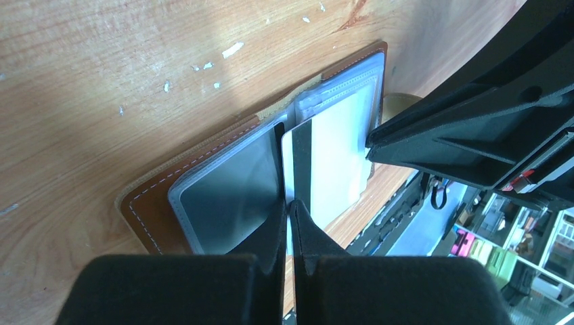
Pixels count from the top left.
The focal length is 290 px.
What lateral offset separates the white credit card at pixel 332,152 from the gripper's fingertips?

right by 22 mm

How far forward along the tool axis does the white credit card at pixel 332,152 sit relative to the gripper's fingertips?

26 mm

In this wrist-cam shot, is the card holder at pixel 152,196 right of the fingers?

no

